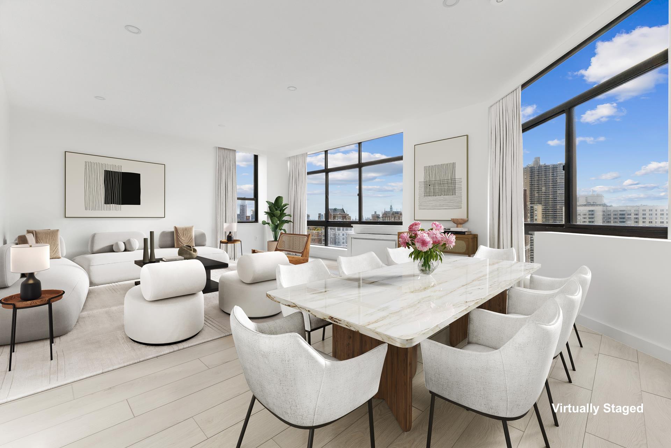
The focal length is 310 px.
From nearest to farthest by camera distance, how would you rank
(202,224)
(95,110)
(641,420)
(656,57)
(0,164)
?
(641,420)
(656,57)
(0,164)
(95,110)
(202,224)

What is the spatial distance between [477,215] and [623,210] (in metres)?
1.97

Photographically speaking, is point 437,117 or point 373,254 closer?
point 373,254

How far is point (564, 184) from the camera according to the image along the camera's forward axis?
3361 millimetres

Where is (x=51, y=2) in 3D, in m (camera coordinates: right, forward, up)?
(-2.23, 2.41, 1.74)

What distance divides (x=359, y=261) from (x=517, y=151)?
2.76 m

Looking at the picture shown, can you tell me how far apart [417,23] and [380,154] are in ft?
12.0

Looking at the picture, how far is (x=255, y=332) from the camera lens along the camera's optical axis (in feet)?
3.29

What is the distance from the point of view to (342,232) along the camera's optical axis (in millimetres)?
7211

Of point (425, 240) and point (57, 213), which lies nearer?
point (425, 240)

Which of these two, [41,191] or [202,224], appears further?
[202,224]

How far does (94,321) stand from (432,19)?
4215 millimetres

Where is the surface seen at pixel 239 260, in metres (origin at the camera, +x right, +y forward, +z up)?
(-0.95, 3.04, -0.36)

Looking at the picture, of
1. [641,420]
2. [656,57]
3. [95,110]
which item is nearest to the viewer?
[641,420]

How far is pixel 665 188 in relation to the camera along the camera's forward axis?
2.40 meters

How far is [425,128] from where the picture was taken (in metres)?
5.27

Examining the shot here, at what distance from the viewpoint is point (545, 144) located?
3668mm

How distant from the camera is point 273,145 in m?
7.21

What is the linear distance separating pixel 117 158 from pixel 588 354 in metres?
7.05

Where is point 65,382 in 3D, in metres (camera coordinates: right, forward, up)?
(-1.70, 1.93, -1.00)

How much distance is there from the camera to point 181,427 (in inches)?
60.7

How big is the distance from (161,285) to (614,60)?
4.32 m

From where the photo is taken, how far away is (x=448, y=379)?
120 centimetres
